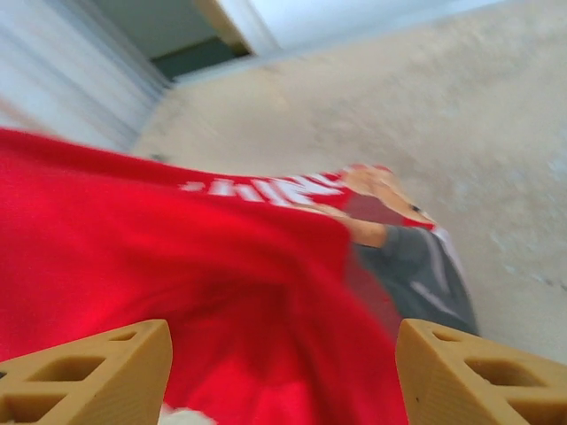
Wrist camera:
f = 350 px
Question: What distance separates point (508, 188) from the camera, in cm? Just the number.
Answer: 30

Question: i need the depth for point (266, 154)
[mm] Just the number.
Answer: 493

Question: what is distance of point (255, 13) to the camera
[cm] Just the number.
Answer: 66

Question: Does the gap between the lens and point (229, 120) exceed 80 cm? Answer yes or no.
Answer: no

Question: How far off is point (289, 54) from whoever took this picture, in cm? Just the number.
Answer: 60

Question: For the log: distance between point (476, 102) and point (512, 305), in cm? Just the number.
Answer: 21

